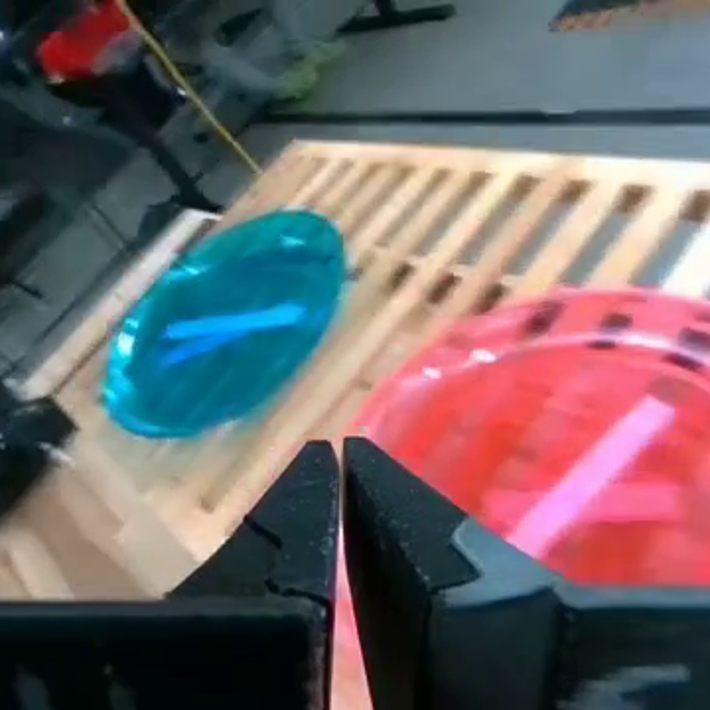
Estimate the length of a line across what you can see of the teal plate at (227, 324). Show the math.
Physical size ≈ 15.3 cm
Opposite edges: (126, 426), (330, 223)
Size in pixels = √((330 − 126)² + (426 − 223)²) = 288 px
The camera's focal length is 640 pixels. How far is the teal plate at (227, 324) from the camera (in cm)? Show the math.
Distance = focal length × physical size ÷ size in pixels = 640 × 15.3 ÷ 288 = 34.0 cm
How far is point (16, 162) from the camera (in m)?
0.340
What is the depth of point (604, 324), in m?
0.219
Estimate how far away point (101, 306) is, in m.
0.872
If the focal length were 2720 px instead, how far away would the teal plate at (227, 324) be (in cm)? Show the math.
Distance = focal length × physical size ÷ size in pixels = 2720 × 15.3 ÷ 288 = 144.5 cm
